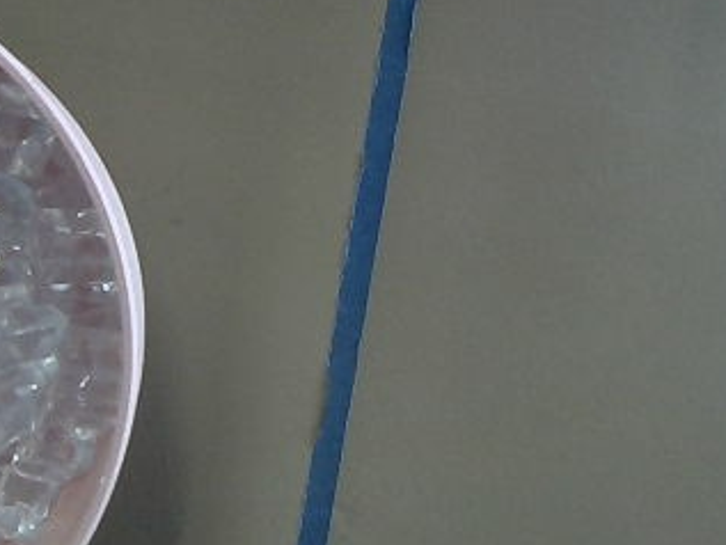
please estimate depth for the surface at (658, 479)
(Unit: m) About 0.364 meters.
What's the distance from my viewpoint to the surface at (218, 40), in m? About 0.351 meters.
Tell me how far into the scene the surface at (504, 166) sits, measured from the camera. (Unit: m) About 0.352 meters.
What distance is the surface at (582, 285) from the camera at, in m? About 0.356 meters.
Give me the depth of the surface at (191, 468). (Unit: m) About 0.371 meters.
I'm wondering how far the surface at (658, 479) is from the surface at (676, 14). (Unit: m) About 0.158 meters.
